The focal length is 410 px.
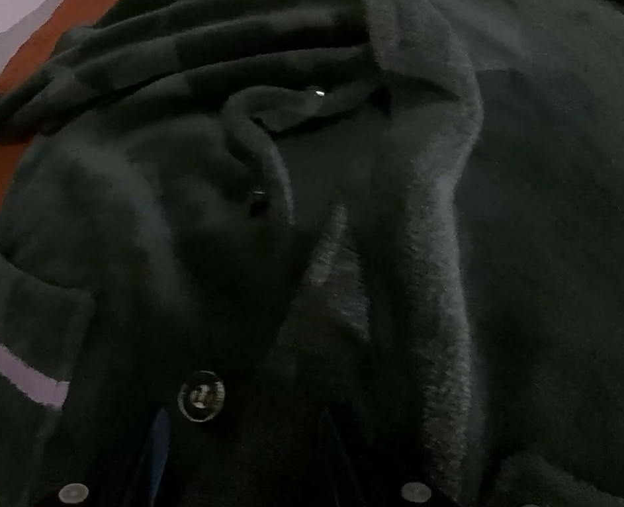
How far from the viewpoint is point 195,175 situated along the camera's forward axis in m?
0.197

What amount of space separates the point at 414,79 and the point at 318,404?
13.6cm

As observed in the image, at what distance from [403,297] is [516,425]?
57mm

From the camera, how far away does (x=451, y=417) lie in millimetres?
111

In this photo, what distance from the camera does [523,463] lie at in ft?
0.338

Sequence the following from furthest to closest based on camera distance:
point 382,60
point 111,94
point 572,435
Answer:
point 111,94
point 382,60
point 572,435

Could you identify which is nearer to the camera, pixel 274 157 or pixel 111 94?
pixel 274 157

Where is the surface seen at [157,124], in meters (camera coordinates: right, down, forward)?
(-0.089, -0.080, 0.224)

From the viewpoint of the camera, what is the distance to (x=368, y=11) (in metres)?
0.163

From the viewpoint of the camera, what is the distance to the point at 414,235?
133 mm

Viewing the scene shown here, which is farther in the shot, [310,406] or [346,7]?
[346,7]

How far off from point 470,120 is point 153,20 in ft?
0.716

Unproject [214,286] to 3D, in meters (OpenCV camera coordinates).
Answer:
(-0.041, 0.014, 0.167)

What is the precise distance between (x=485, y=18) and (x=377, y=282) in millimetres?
158

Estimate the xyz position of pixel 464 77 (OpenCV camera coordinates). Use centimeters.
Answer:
(6.6, -7.5, 15.3)

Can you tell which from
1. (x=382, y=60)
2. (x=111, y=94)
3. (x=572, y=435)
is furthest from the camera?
(x=111, y=94)

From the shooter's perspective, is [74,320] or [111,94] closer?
[74,320]

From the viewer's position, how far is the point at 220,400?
14.1cm

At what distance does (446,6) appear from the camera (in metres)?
0.178

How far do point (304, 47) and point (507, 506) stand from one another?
234 mm

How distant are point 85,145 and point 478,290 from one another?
250mm

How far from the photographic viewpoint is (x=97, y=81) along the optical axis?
0.242 meters

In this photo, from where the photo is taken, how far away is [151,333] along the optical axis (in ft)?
0.536
